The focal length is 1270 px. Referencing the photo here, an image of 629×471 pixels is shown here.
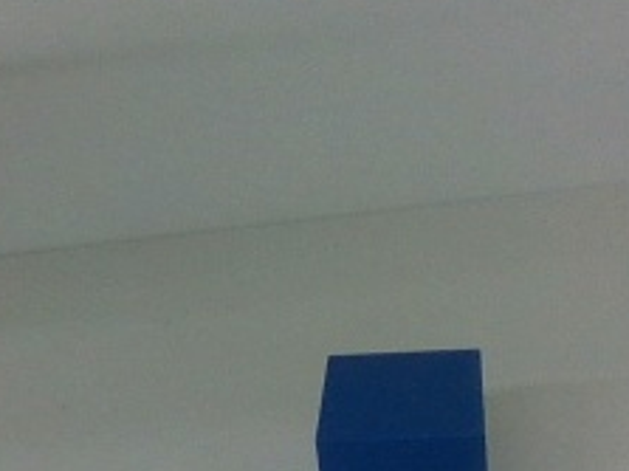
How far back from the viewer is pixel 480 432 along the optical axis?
0.36 metres

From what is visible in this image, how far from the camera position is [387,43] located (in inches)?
23.94

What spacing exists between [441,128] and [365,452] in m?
0.29

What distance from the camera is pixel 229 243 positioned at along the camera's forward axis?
0.63 meters

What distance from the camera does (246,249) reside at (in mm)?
624

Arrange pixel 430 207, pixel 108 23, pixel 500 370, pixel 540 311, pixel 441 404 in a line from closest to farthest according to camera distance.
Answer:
pixel 441 404
pixel 500 370
pixel 540 311
pixel 108 23
pixel 430 207

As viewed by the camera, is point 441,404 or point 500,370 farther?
point 500,370

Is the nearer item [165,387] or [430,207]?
[165,387]

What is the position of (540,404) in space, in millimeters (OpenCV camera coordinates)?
(83, 62, 472)

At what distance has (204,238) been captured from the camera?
64.3 centimetres

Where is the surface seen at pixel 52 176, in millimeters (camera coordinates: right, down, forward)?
(-129, -29, 625)

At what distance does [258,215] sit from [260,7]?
4.18 inches

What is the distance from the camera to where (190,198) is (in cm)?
63.5

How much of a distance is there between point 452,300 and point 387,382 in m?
0.17

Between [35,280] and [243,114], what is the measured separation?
0.13 metres

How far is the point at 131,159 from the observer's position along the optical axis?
2.047 ft

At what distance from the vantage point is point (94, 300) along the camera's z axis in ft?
1.93

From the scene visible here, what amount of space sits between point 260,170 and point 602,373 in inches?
8.48

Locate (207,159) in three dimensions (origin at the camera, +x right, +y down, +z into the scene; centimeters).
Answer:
(-5.3, -3.7, 62.7)

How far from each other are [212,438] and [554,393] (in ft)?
0.42

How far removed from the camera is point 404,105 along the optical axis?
62.2 centimetres

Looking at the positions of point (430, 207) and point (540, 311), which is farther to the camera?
point (430, 207)

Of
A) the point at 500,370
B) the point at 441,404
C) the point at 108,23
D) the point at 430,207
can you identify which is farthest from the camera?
the point at 430,207
